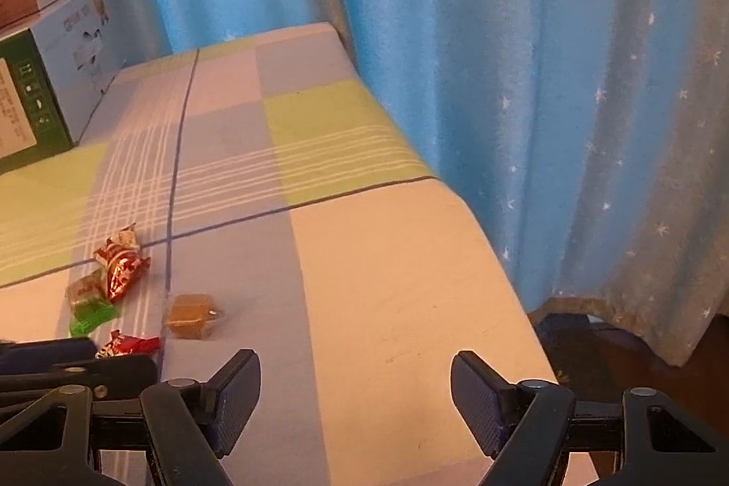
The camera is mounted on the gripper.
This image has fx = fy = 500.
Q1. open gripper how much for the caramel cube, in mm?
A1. I'd say 27 mm.

